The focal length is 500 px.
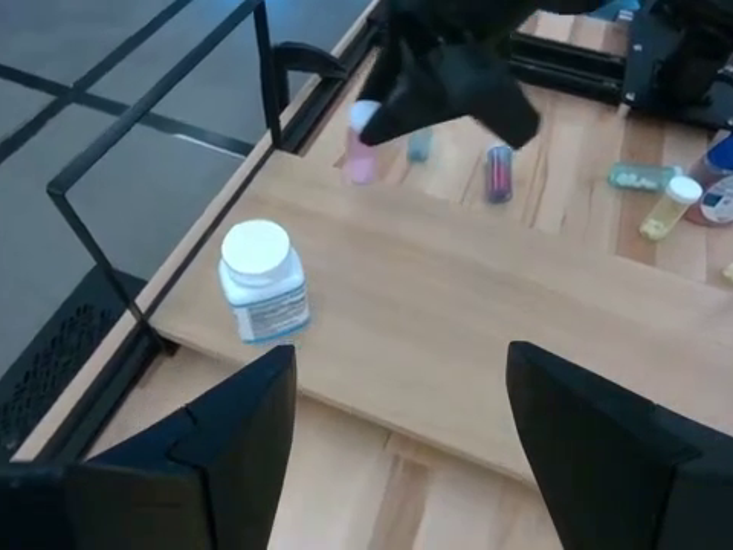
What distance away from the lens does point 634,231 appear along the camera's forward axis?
474mm

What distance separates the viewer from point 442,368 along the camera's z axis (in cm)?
33.4

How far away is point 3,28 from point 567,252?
2672 millimetres

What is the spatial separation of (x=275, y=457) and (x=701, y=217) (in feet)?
1.698

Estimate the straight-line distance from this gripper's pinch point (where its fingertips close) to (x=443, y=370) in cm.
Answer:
23.2

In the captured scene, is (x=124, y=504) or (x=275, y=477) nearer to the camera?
(x=124, y=504)

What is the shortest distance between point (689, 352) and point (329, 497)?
270mm

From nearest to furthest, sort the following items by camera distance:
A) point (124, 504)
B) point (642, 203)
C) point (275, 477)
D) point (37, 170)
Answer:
point (124, 504), point (275, 477), point (642, 203), point (37, 170)

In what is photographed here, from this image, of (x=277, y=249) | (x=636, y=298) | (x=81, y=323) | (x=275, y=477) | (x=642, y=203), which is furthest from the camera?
(x=81, y=323)

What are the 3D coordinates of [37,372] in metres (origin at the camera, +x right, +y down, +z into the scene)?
(-0.439, 0.129, 0.642)

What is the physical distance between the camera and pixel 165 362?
373 mm

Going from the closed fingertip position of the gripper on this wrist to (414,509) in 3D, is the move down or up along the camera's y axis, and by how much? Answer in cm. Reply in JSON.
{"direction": "down", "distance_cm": 13.5}

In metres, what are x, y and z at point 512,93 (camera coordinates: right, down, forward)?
(0.068, -0.084, 0.232)

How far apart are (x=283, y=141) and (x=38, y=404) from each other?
18.43 inches

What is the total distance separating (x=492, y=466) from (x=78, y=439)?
0.898 feet

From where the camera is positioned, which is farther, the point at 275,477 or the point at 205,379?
the point at 205,379

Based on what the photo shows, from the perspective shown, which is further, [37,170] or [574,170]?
[37,170]

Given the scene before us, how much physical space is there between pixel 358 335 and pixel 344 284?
4.4 centimetres

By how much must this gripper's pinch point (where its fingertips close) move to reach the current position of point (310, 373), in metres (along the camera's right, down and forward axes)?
(-0.045, 0.045, 0.218)

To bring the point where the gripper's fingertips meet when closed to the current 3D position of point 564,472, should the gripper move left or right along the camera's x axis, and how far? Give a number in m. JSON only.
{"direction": "right", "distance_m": 0.025}

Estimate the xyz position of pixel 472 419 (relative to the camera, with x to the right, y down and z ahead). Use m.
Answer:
(0.067, 0.092, 0.315)

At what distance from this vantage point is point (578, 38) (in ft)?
2.142

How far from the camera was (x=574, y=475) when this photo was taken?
0.079 meters

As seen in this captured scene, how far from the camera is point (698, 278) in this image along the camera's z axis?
44.5 cm

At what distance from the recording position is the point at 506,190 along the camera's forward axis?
0.481 meters

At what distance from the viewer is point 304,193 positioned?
1.378 ft

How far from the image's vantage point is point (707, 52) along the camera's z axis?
51.2 cm
